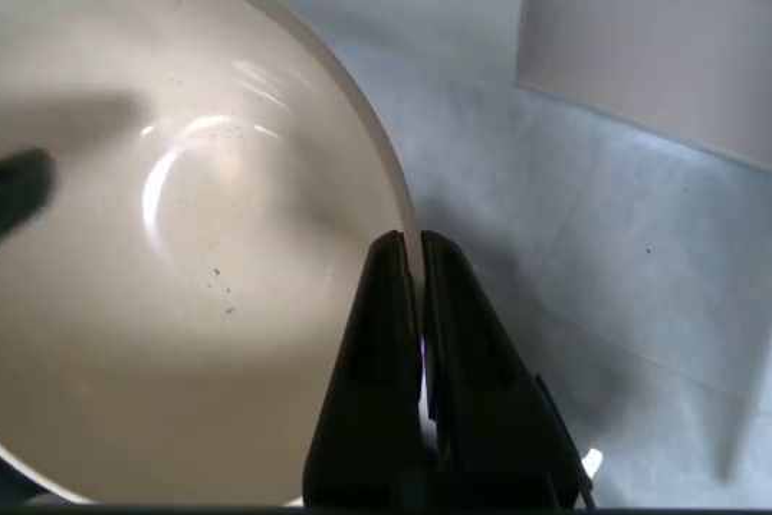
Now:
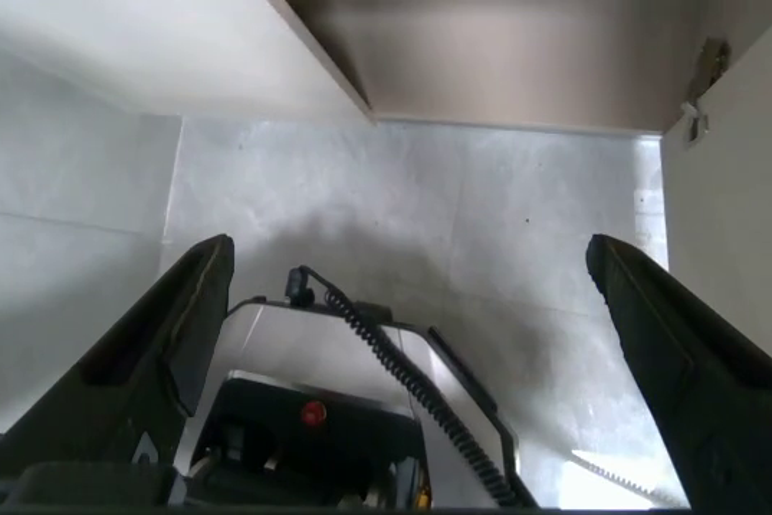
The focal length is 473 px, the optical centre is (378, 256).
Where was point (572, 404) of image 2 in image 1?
[633, 461]
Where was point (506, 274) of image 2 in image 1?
[604, 304]
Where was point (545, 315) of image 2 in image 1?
[635, 362]
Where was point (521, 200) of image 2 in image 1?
[648, 225]
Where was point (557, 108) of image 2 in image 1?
[763, 141]
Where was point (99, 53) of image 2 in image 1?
out of view
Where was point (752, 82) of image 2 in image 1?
out of view
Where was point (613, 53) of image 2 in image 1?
out of view
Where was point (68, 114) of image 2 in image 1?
out of view
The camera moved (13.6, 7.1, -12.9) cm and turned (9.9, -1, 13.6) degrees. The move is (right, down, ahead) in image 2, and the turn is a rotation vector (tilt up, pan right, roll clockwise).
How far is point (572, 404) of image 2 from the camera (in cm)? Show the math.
In image 1: (633, 461)
Lens distortion: small
Without the rotation = (633, 461) rotated by (-9.9, 1, -13.6) degrees = (721, 493)
Disparity in x = 721 − 572 = 149 px
Pixels from centre = 721 − 378 = 343 px
Depth = (focal length × move right − pixels from centre × move ahead) ÷ disparity = (473 × 13.6 − 343 × (-12.9)) ÷ 149 = (6432.8 − (-4424.7)) ÷ 149 = 10857.5 ÷ 149 = 72.9 cm
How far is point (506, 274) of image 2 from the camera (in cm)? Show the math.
In image 1: (604, 304)
Lens distortion: small
Without the rotation = (604, 304) rotated by (-9.9, 1, -13.6) degrees = (635, 331)
Disparity in x = 635 − 506 = 129 px
Pixels from centre = 635 − 378 = 257 px
Depth = (focal length × move right − pixels from centre × move ahead) ÷ disparity = (473 × 13.6 − 257 × (-12.9)) ÷ 129 = (6432.8 − (-3315.3)) ÷ 129 = 9748.1 ÷ 129 = 75.6 cm
